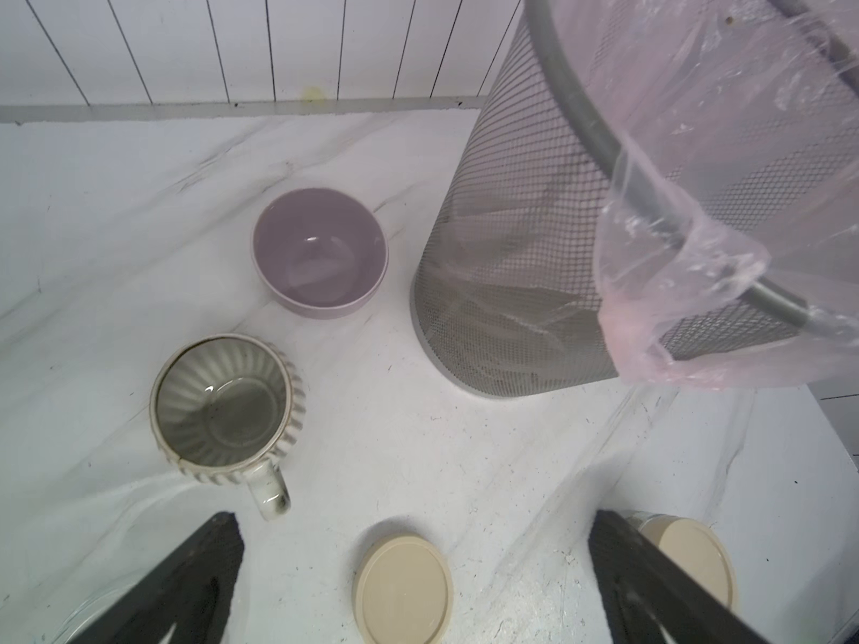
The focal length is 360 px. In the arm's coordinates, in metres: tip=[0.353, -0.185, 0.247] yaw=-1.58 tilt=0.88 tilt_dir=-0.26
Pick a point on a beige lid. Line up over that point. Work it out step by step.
Beige lid: pixel (405, 584)
Where the gripper would land: (327, 491)
Error right in the picture: about 0.064 m
Error up in the picture: about -0.063 m
Picture right, in the arm's axes = (cos(yaw), sin(yaw)) = (cos(-1.58), sin(-1.58)) = (-0.009, -1.000)
Picture up, in the arm's axes = (-sin(yaw), cos(yaw)) = (1.000, -0.009)
Move = error right * picture right + error up * picture up = 0.064 * (-0.009, -1.000) + (-0.063) * (1.000, -0.009) = (-0.064, -0.063) m
Goal = tip + move = (0.353, -0.185) + (-0.064, -0.063) = (0.289, -0.248) m
Length of the move = sqrt((-0.064)^2 + (-0.063)^2) = 0.090 m
Lined up before moving (within 0.02 m)? 0.090 >= 0.02, so no
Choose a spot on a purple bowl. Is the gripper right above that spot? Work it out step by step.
Purple bowl: pixel (319, 238)
Where the gripper would land: (327, 491)
Error right in the picture: about -0.026 m
Error up in the picture: about 0.213 m
Picture right, in the arm's axes = (cos(yaw), sin(yaw)) = (cos(-1.58), sin(-1.58)) = (-0.009, -1.000)
Picture up, in the arm's axes = (-sin(yaw), cos(yaw)) = (1.000, -0.009)
Move = error right * picture right + error up * picture up = -0.026 * (-0.009, -1.000) + 0.213 * (1.000, -0.009) = (0.213, 0.024) m
Goal = tip + move = (0.353, -0.185) + (0.213, 0.024) = (0.566, -0.161) m
Length of the move = sqrt(0.213^2 + 0.024^2) = 0.214 m
Lined up (within 0.02 m)? 0.214 >= 0.02, so no
